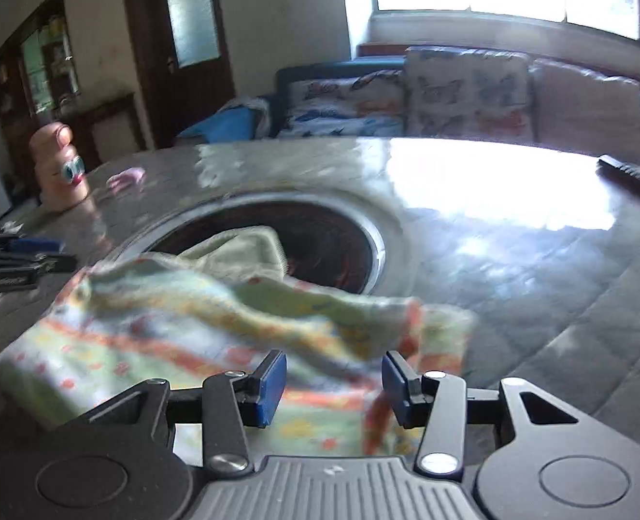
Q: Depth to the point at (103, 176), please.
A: roughly 0.629 meters
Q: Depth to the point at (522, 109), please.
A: roughly 1.361 meters
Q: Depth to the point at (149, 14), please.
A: roughly 2.098 meters
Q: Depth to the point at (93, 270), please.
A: roughly 0.285 meters
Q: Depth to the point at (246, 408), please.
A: roughly 0.089 meters
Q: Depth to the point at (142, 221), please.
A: roughly 0.400 meters
